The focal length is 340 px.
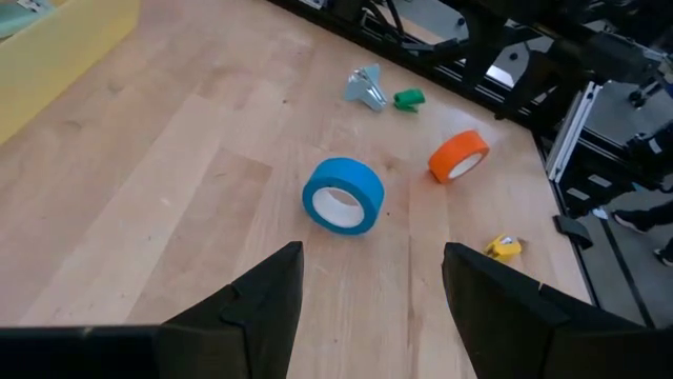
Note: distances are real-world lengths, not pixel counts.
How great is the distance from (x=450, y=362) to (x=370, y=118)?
26.7 centimetres

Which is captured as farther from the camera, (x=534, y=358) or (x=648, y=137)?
(x=648, y=137)

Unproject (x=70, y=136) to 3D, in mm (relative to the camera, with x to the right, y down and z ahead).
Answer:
(-196, -42, 246)

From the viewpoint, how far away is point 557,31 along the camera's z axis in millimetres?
269

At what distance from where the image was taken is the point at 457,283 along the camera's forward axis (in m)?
0.092

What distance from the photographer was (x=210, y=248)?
0.239 metres

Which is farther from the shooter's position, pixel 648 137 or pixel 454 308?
pixel 648 137

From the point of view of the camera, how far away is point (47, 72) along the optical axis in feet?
0.770

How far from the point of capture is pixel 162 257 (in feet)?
0.732

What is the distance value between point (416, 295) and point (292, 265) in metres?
0.222

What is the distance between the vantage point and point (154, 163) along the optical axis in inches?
10.23

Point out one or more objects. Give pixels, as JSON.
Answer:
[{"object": "blue tape roll", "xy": [344, 195]}]

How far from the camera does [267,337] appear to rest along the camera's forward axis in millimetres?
71

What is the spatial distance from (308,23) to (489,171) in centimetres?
32.0

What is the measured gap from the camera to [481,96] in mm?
535

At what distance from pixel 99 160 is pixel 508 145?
0.501 m

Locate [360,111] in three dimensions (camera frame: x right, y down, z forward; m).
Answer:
(0.025, -0.098, 0.406)

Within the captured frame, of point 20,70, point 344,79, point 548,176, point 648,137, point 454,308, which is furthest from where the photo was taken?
point 648,137
